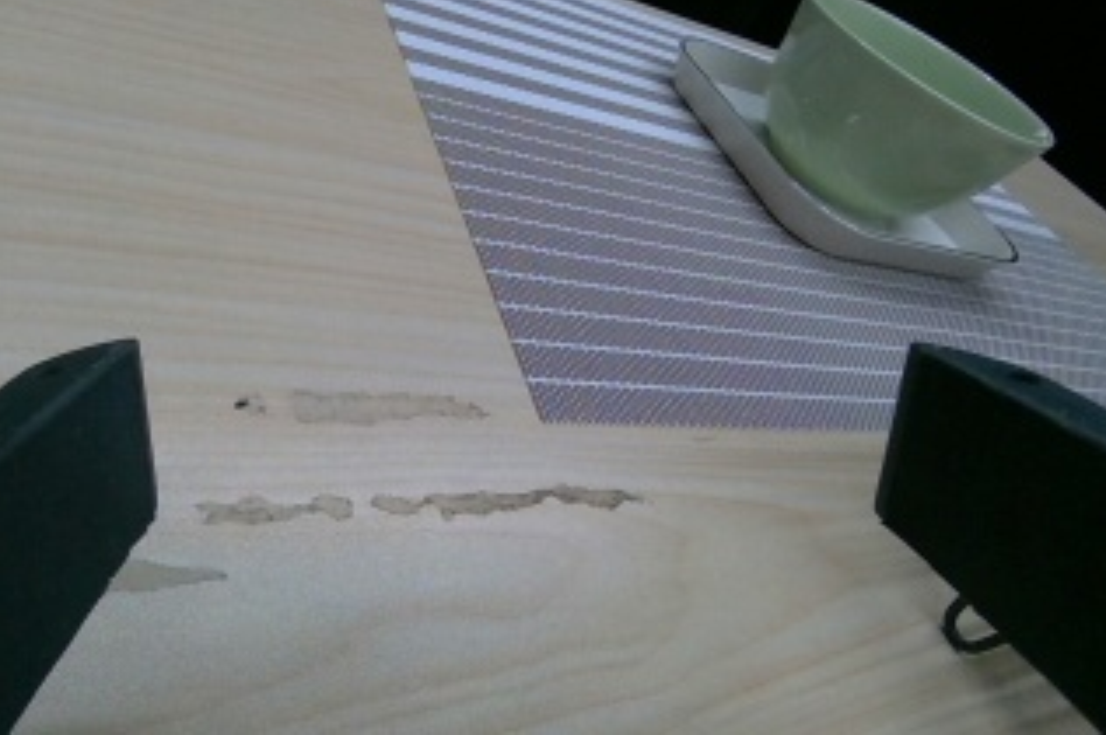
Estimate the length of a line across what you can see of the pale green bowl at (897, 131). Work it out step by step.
Physical size ≈ 9.9 cm
Edge pixels: (779, 60), (986, 184)
Size in pixels = √((986 − 779)² + (184 − 60)²) = 241 px
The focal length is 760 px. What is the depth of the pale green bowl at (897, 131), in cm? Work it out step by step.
Distance = focal length × physical size / size in pixels = 760 × 9.9 / 241 = 31.2 cm
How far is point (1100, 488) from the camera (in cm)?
6.3
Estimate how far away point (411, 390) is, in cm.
17.4
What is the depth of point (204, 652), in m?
0.119
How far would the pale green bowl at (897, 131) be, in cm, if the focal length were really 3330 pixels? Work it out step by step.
Distance = focal length × physical size / size in pixels = 3330 × 9.9 / 241 = 136.8 cm
